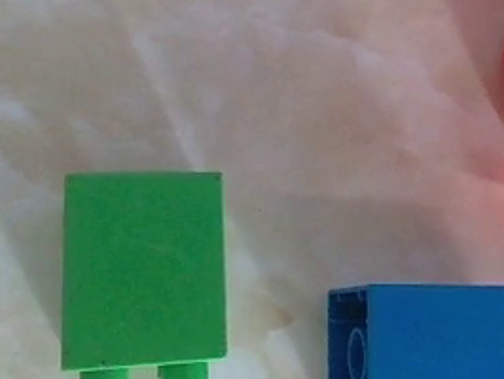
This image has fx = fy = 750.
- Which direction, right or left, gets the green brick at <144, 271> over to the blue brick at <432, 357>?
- Right.
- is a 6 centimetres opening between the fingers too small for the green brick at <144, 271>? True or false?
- False.
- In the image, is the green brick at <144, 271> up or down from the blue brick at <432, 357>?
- Up.
